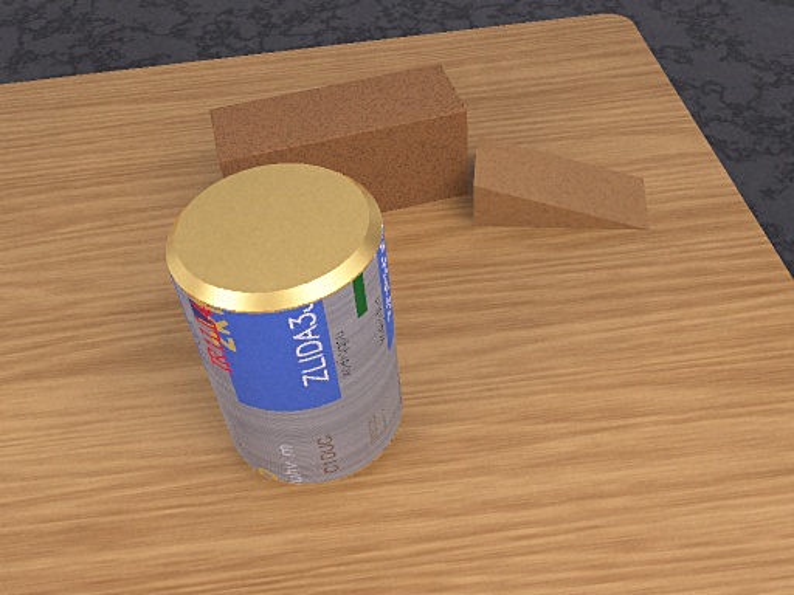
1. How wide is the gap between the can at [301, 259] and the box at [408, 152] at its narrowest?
8 centimeters
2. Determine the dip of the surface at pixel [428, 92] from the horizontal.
0 degrees
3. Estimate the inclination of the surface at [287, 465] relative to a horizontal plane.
90 degrees
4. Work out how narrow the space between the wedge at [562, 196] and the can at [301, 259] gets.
10 centimeters
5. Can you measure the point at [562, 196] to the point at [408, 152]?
8 centimeters
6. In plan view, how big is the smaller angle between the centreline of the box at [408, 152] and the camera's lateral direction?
14 degrees
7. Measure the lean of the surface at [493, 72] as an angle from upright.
90 degrees
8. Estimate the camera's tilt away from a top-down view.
44 degrees
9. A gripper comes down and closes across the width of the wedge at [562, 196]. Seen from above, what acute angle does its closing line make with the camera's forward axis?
7 degrees
